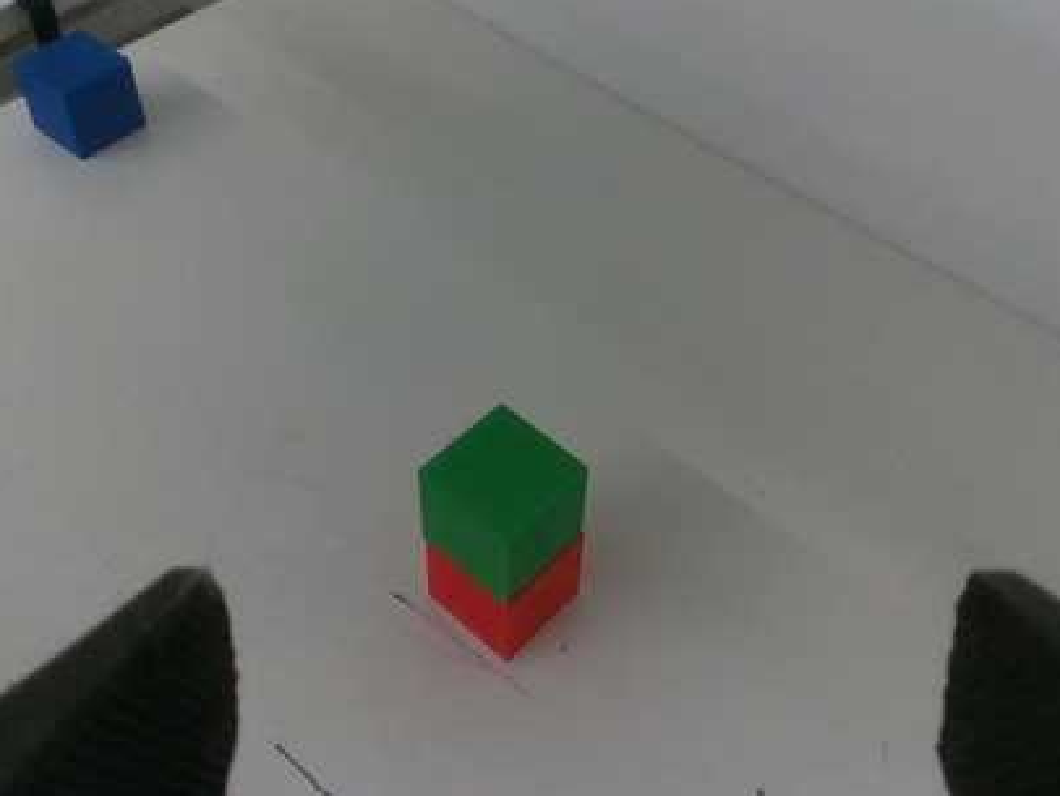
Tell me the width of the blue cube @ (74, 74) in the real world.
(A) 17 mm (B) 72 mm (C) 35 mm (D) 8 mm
(B) 72 mm

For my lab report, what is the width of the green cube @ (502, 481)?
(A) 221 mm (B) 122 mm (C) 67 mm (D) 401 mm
(C) 67 mm

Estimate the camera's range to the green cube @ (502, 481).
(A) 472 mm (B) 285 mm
(A) 472 mm

